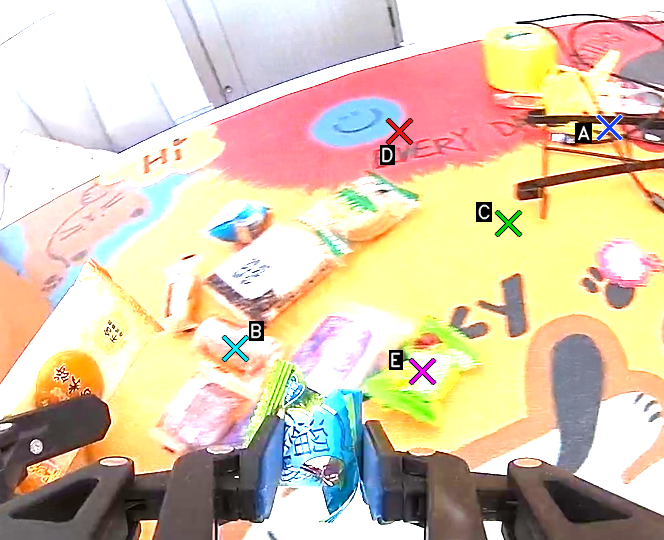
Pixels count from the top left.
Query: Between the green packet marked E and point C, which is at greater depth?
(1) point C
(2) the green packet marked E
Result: 1
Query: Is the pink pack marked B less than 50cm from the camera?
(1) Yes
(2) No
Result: 1
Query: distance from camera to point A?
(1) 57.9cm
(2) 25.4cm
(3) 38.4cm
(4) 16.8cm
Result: 3
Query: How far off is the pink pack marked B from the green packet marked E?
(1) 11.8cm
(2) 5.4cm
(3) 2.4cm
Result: 1
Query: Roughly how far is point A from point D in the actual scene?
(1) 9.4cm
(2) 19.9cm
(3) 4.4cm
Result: 2
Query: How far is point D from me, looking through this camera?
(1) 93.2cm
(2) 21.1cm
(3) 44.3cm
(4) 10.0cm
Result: 3
